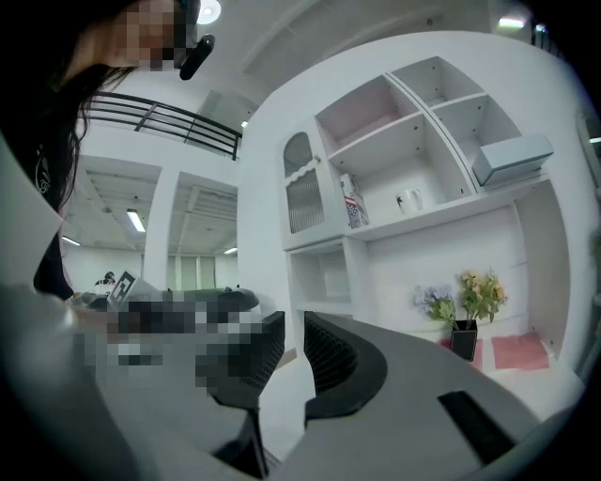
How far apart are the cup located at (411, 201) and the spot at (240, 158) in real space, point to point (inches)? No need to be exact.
92
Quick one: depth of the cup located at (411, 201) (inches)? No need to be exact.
15
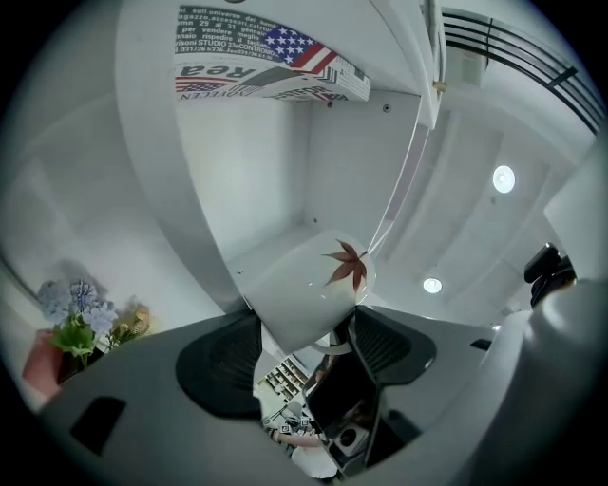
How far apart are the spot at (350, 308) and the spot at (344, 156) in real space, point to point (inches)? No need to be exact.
13
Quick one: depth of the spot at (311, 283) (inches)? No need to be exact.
3
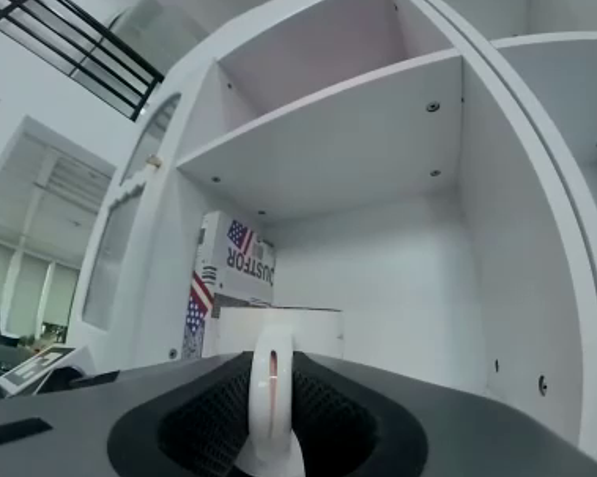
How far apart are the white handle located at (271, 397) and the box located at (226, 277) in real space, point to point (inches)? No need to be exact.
11
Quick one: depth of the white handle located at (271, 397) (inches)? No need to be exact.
4
